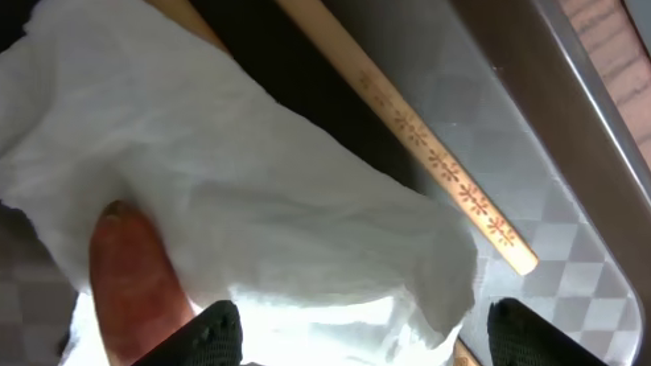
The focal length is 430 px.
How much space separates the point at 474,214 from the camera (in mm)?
109

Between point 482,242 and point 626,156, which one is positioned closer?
point 626,156

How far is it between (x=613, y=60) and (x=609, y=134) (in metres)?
0.026

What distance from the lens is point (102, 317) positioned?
100mm

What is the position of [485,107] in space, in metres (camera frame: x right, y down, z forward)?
(0.040, -0.019, 0.105)

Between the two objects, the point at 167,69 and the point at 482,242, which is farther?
the point at 482,242

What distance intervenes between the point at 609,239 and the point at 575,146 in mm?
36

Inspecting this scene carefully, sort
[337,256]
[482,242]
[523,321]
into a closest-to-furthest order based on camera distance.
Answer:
[523,321]
[337,256]
[482,242]

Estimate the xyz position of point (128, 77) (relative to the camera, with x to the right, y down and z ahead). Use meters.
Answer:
(-0.037, -0.020, 0.085)

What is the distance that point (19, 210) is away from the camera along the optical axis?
110 millimetres

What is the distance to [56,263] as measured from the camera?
0.111m

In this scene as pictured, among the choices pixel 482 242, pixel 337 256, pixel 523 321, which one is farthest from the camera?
pixel 482 242

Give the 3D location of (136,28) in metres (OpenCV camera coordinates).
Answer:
(-0.034, -0.028, 0.080)

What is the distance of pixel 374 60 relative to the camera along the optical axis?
3.93 inches

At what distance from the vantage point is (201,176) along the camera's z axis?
9.9cm

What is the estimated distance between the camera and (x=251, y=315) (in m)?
0.111

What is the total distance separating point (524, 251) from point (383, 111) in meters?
0.056

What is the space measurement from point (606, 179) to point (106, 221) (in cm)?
12.1

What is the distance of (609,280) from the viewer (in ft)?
0.410

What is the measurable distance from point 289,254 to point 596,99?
78 mm

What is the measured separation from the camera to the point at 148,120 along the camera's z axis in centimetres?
9.1

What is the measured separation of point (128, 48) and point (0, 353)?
0.313 ft
